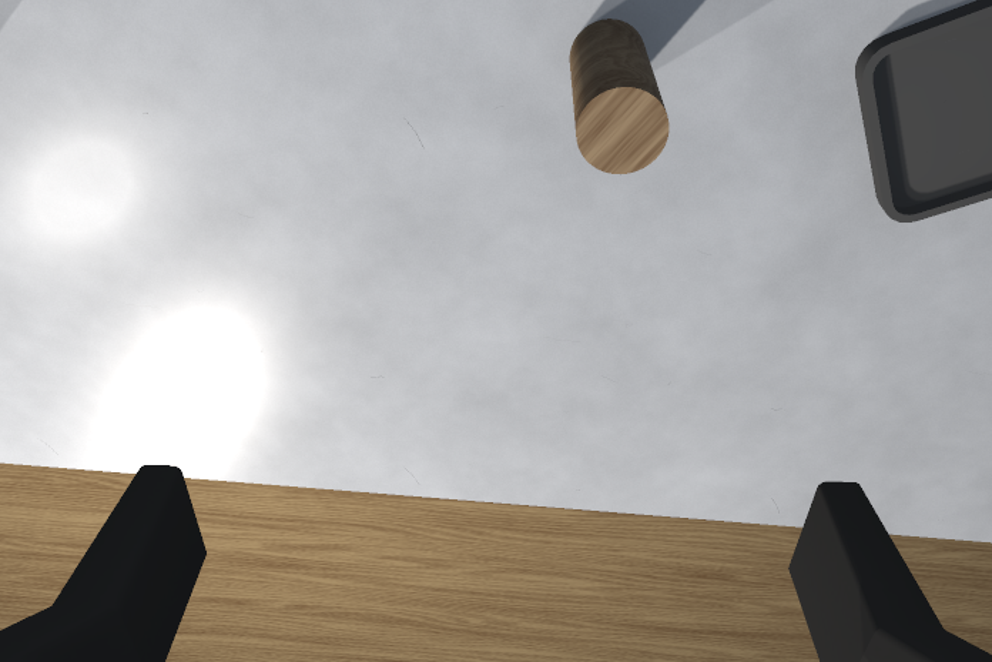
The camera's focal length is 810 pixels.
Q1. Please report the distance between the fingertips and the cylinder. I need it in centimetres. Round it. Digits only.
A1. 20

Q2. Is the tray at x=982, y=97 positioned to the left or right of the gripper in this frame?
A2. right

Q3. How far ahead, along the approach direction, is the tray from the gripper fingers? I need it in centimetres. Round it. Digits only.
A3. 27

Q4. Robot, is the spot at x=317, y=478 under 22 centimeters from your finger tips? (Y/N)
A4. N.

